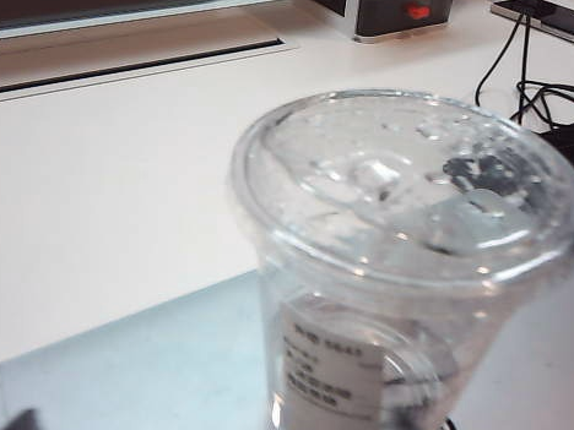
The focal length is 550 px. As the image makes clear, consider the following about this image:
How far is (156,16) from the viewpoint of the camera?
65.4cm

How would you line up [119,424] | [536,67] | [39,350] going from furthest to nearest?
1. [536,67]
2. [39,350]
3. [119,424]

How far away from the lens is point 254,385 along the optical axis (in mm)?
235

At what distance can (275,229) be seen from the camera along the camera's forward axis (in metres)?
0.130

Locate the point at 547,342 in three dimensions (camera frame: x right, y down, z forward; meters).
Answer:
(0.120, 0.059, 0.264)

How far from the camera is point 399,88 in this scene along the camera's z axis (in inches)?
20.61

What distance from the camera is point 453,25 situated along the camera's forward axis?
0.668 meters

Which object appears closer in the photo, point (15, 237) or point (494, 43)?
point (15, 237)

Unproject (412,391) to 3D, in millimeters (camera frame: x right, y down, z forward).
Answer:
(35, 50, 159)

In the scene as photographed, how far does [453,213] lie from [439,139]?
3.1 cm

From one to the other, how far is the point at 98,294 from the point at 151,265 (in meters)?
0.034

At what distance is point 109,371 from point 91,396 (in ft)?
0.042

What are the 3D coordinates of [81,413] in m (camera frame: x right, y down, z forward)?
(-0.082, 0.079, 0.221)

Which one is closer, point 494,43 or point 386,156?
point 386,156

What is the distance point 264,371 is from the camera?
241mm

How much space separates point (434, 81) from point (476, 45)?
11.8 cm

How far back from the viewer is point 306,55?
580 mm

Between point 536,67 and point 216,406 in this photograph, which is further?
point 536,67

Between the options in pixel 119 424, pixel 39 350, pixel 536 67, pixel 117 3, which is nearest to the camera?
pixel 119 424

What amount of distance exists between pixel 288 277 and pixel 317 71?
0.436 metres

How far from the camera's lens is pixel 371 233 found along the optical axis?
0.420 feet

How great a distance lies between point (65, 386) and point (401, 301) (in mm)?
164

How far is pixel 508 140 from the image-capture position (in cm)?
15.8
